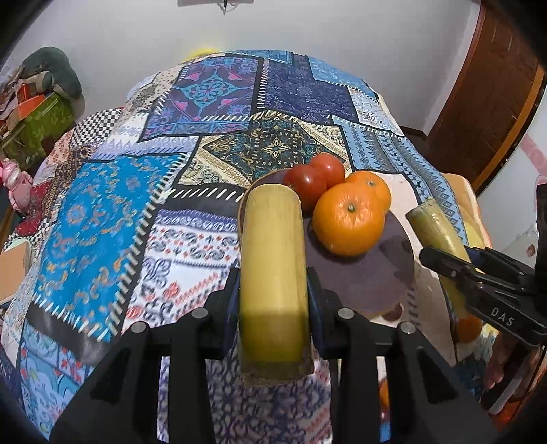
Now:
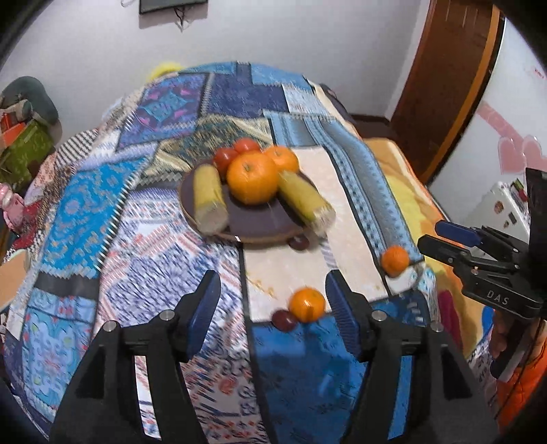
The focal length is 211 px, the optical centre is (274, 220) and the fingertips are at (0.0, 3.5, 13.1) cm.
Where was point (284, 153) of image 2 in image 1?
[378, 184]
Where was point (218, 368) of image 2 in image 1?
out of view
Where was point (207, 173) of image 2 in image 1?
[285, 201]
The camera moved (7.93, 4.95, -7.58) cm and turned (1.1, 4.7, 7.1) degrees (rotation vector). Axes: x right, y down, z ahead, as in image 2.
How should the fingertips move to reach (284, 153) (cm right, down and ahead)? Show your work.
In image 1: (378, 184)
Lens distortion: too large to triangulate
Depth ≈ 29.9 cm
Right of the camera ≈ 1.5 cm
Down from the camera ≈ -9.9 cm
From the fingertips = (right, down, depth) - fingertips = (1.5, -9.9, 29.9) - (0.0, 3.5, 13.1) = (1.5, -13.4, 16.8) cm
Between the fingers? no
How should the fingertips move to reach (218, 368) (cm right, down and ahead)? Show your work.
In image 1: out of view, so can't triangulate
Depth ≈ 13.7 cm
Right of the camera ≈ -4.5 cm
Down from the camera ≈ 12.1 cm
From the fingertips = (right, down, depth) - fingertips = (-4.5, 12.1, 13.7) - (0.0, 3.5, 13.1) = (-4.5, 8.6, 0.6) cm
Between the fingers? no
